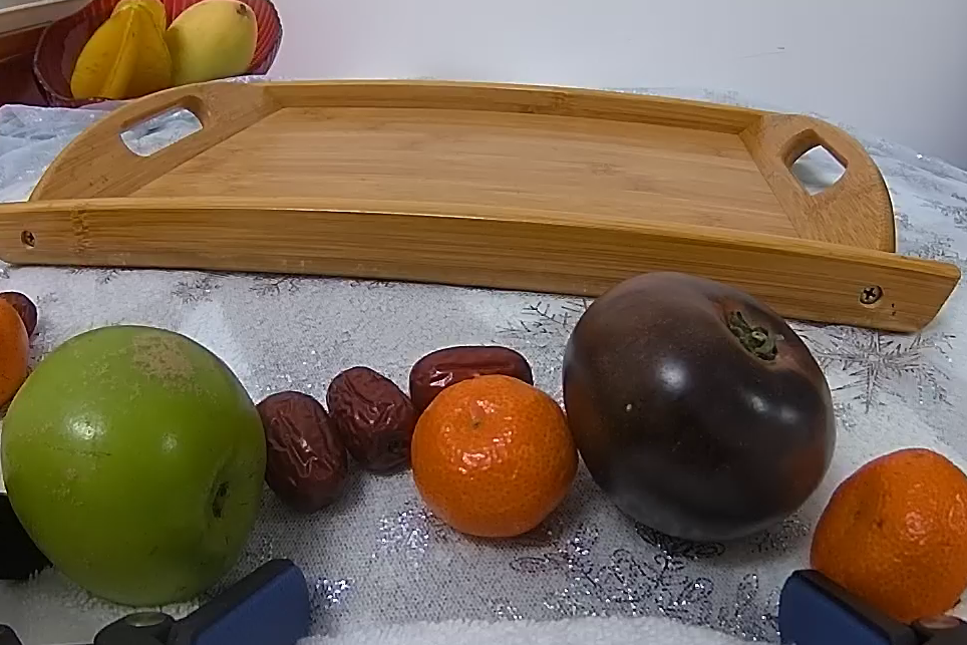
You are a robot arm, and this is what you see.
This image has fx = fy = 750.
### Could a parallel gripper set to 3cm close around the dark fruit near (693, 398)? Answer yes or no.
no

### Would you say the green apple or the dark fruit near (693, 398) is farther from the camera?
the dark fruit

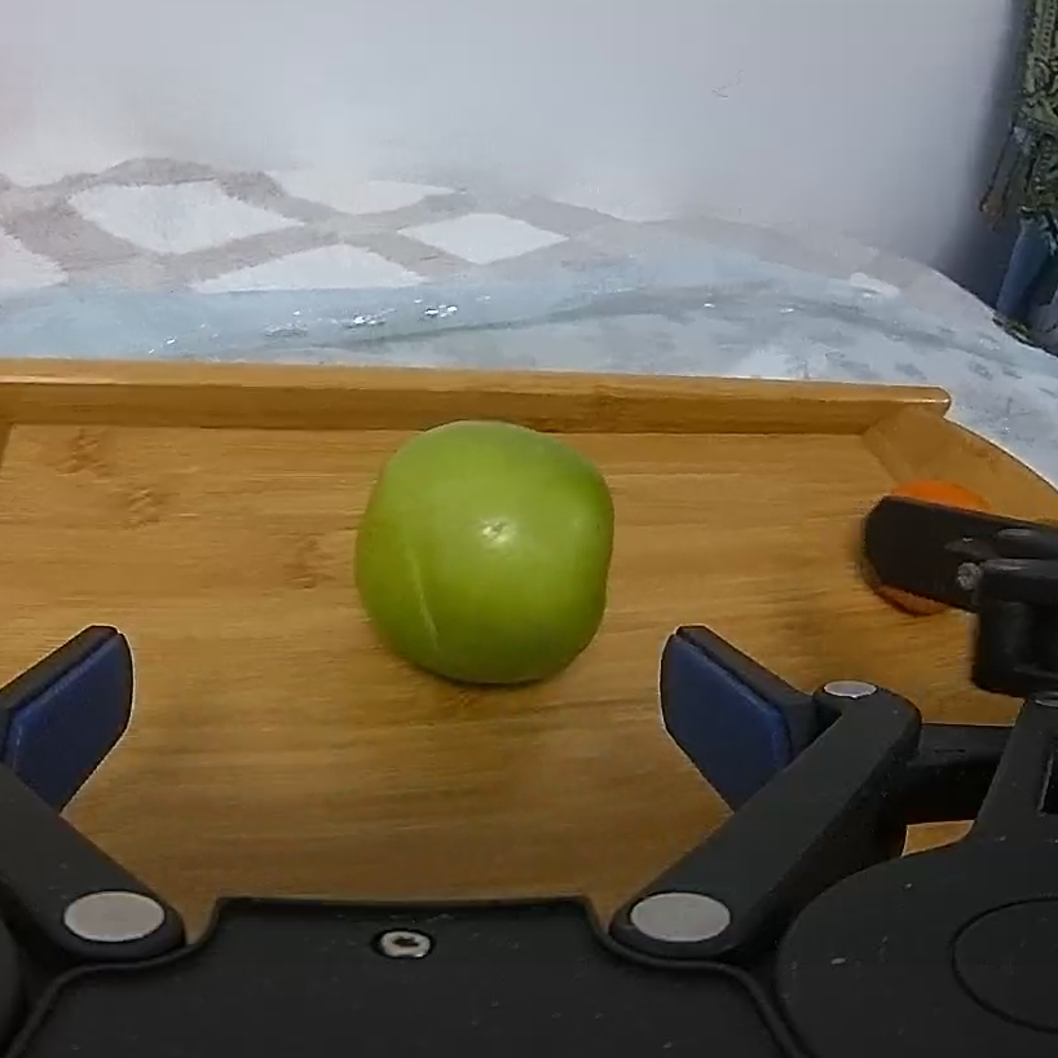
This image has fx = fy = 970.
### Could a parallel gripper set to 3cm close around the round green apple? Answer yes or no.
no

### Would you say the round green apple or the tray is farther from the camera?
the tray

